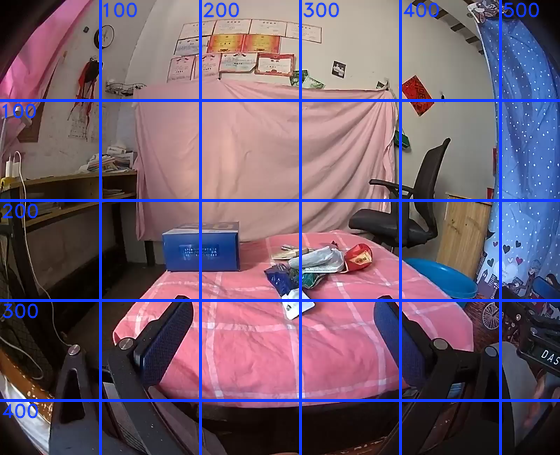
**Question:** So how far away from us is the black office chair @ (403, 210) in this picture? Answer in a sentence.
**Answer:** In camera coordinates, the black office chair @ (403, 210) has a depth of 83.0 cm.

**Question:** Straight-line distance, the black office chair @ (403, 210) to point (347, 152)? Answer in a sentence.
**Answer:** Between the black office chair @ (403, 210) and point (347, 152), the distance is 72.2 cm.

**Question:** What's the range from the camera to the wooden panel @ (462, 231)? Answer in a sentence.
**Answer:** Along the camera's viewing axis, the wooden panel @ (462, 231) is 74.9 cm out.

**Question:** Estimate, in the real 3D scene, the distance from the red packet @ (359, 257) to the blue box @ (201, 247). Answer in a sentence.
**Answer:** The distance separating the red packet @ (359, 257) and the blue box @ (201, 247) is roughly 30.6 cm.

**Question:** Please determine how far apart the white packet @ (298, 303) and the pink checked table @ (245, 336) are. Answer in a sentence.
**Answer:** As the crow flies, the white packet @ (298, 303) to the pink checked table @ (245, 336) is 8.6 cm.

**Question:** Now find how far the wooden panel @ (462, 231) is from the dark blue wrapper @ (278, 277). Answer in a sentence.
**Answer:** The straight-line distance between the dark blue wrapper @ (278, 277) and the wooden panel @ (462, 231) is 96.0 cm.

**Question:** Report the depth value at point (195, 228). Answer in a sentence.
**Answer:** The z-distance from the camera to point (195, 228) is 42.6 cm.

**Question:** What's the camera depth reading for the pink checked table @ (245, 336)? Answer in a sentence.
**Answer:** Looking through the camera, the pink checked table @ (245, 336) is about 24.0 cm away.

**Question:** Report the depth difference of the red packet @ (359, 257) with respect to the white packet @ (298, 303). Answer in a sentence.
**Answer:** Relative to the white packet @ (298, 303), the red packet @ (359, 257) is further back by 13.1 cm.

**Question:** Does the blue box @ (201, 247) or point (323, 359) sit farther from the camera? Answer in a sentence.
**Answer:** In terms of distance to the camera, between the blue box @ (201, 247) and point (323, 359) the larger belongs to the blue box @ (201, 247).

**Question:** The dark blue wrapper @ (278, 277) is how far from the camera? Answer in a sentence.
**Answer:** From the lens, the dark blue wrapper @ (278, 277) is about 34.0 cm away.

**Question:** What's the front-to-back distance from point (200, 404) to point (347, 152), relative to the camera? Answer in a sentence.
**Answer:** The camera's distance to point (347, 152) is greater than its distance to point (200, 404) by 118.3 cm.

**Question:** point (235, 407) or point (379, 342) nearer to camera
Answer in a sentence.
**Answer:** Of point (235, 407) and point (379, 342), the lower depth value goes to point (235, 407).

